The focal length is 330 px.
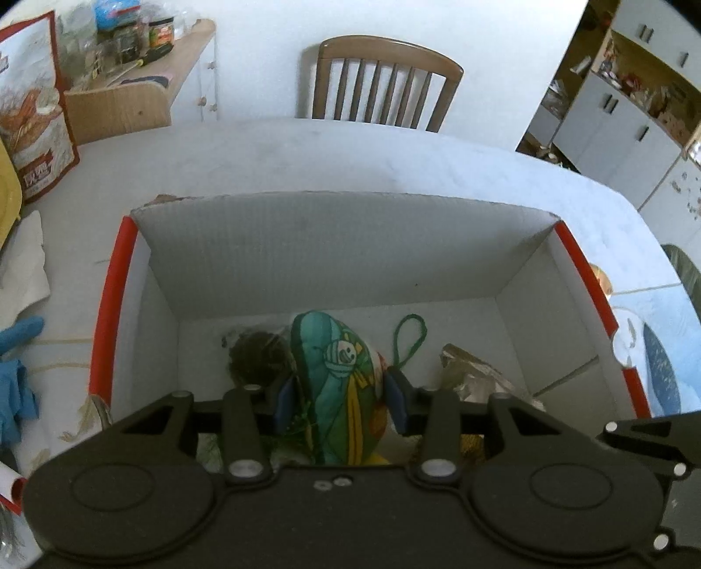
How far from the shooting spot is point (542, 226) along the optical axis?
201 millimetres

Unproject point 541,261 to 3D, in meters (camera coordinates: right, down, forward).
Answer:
(0.153, -0.028, 0.219)

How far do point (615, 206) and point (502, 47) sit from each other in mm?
778

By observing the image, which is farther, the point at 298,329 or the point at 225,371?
the point at 225,371

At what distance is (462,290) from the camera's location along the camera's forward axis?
0.26 meters

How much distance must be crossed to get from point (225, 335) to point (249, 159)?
21.8 cm

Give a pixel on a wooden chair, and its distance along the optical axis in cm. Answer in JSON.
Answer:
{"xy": [389, 53], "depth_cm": 74.0}

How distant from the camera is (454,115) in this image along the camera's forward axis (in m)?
1.08

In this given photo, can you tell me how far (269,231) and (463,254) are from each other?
133 millimetres

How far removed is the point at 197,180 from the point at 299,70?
0.80 metres

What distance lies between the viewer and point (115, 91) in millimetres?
291

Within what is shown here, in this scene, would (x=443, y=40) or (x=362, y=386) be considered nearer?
(x=362, y=386)

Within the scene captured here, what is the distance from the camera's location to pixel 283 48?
767mm

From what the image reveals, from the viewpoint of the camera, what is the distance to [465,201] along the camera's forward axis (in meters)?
0.18

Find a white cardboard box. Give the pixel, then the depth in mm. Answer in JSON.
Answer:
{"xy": [351, 245], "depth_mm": 192}

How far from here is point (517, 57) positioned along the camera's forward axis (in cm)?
84.5

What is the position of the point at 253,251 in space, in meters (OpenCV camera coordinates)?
(-0.051, -0.026, 0.179)

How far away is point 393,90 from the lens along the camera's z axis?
878mm
